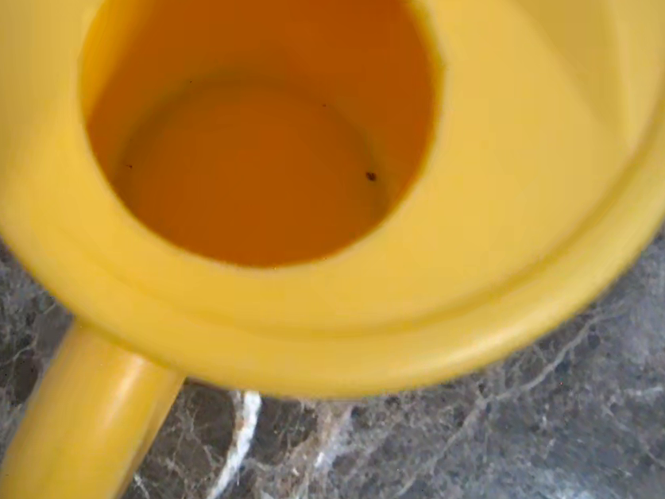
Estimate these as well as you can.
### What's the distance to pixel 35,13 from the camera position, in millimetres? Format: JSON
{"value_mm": 55}

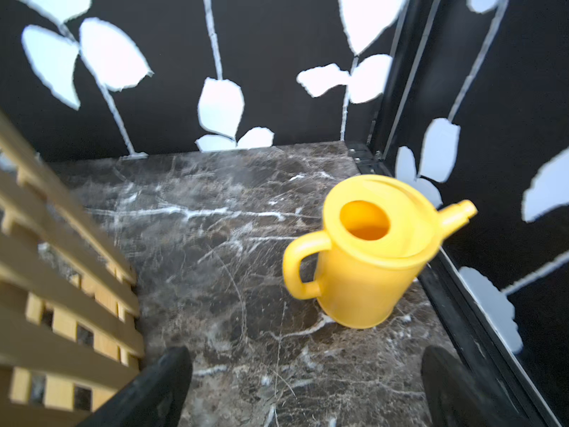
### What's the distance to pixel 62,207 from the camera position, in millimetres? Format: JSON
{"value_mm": 203}

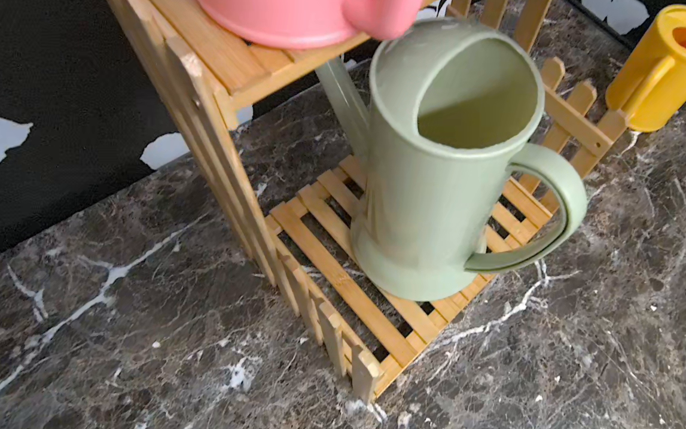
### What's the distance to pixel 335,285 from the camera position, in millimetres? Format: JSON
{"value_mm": 410}

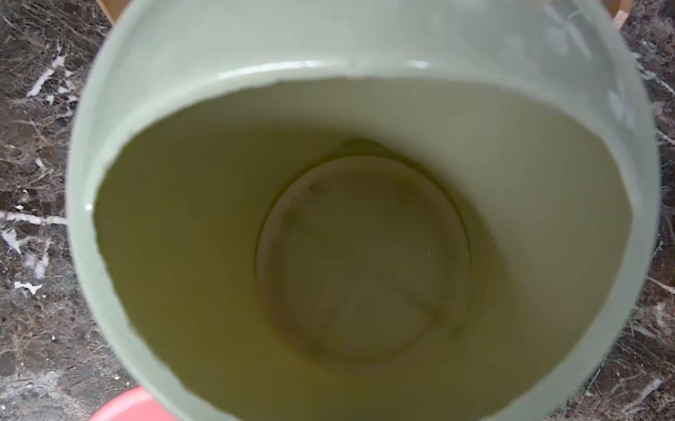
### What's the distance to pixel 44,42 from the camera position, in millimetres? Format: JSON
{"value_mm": 355}

